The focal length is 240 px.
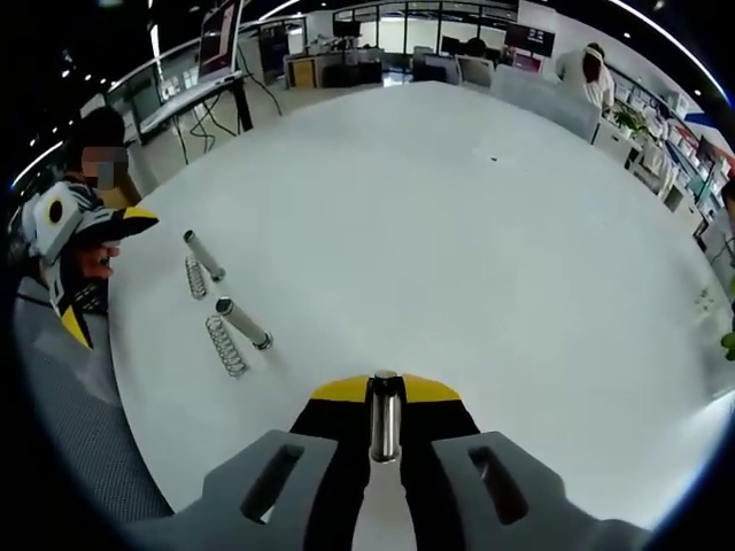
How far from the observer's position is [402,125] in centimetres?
41.6

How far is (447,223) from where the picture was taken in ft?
0.787

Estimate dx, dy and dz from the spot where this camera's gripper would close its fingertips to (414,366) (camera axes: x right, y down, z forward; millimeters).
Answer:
(21, 3, 31)

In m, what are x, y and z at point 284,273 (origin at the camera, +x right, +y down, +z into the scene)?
(-0.082, 0.002, 0.204)

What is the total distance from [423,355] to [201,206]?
34.8 cm

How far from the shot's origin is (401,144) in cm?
36.0

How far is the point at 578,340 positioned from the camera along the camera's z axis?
15.6 centimetres

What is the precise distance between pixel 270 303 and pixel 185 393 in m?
0.114

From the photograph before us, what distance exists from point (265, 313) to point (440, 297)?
0.141 meters

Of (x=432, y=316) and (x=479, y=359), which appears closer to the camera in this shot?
(x=479, y=359)

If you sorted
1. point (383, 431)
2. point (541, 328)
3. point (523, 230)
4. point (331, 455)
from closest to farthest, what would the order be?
point (331, 455)
point (383, 431)
point (541, 328)
point (523, 230)

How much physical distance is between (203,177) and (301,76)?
191.32 inches

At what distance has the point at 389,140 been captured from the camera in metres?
0.368

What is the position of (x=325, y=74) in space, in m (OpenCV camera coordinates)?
(-0.948, -3.671, 3.333)

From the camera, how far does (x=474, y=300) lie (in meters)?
0.186

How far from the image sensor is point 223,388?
0.142m

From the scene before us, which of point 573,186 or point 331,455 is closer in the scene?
point 331,455

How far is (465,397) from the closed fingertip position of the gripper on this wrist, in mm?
62

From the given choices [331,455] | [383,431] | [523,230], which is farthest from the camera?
[523,230]

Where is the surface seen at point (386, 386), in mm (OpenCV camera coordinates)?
(5, 54, 106)

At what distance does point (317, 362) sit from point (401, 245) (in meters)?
0.126

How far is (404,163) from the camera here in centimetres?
31.6

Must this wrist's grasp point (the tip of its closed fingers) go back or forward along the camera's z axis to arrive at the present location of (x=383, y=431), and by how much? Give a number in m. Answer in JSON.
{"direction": "back", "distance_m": 0.032}

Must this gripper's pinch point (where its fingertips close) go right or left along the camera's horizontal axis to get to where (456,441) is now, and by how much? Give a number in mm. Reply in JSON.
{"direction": "right", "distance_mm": 18}

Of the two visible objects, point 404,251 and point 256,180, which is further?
point 256,180

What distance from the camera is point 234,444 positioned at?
0.382 feet

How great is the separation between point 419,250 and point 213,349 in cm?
20.1
